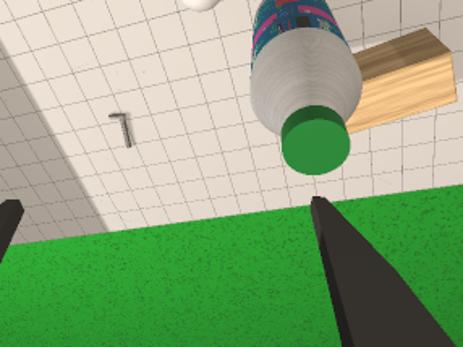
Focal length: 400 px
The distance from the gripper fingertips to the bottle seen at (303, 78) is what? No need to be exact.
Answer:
10 centimeters
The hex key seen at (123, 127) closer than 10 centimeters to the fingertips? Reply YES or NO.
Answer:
NO
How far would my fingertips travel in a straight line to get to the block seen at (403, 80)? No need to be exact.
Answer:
23 centimeters
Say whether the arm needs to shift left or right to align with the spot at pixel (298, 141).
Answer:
right
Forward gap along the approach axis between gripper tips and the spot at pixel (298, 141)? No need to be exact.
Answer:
5 centimeters
